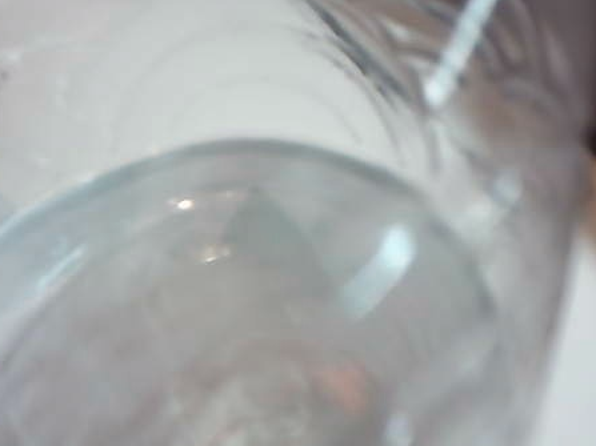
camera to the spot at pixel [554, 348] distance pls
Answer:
about 33.0 cm
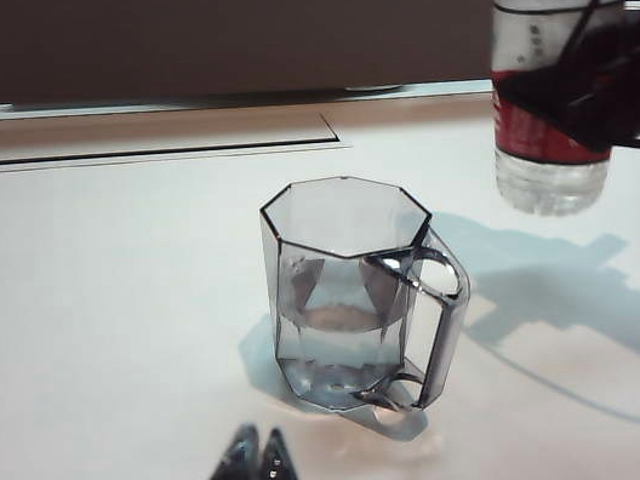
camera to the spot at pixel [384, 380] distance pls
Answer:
about 29.2 cm
